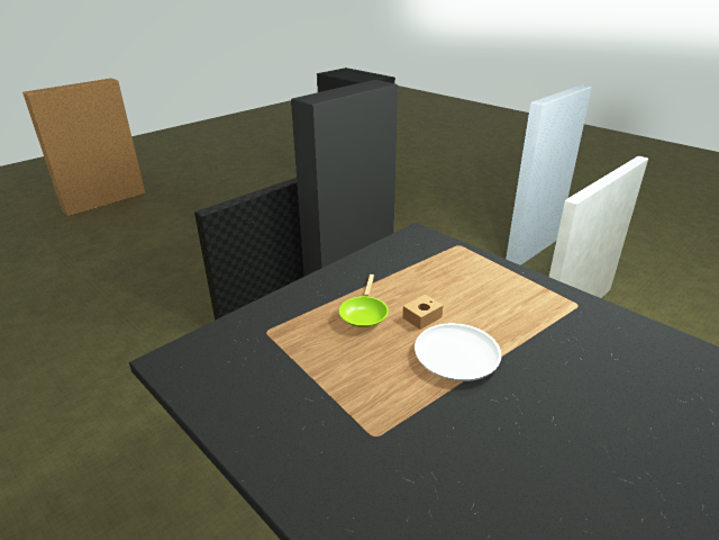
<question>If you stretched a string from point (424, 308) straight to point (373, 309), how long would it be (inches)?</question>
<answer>4.5 inches</answer>
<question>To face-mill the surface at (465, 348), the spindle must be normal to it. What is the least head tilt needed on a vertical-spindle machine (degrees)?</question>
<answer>0 deg</answer>
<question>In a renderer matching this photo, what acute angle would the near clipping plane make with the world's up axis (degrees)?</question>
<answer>32 deg</answer>
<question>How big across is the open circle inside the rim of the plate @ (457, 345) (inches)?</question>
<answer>6.4 inches</answer>
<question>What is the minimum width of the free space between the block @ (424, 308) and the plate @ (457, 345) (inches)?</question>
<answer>1.0 inches</answer>
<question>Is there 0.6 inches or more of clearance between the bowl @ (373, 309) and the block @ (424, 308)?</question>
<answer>yep</answer>
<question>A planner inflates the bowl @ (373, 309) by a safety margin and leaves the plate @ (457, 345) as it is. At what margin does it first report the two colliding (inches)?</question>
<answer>3.5 inches</answer>
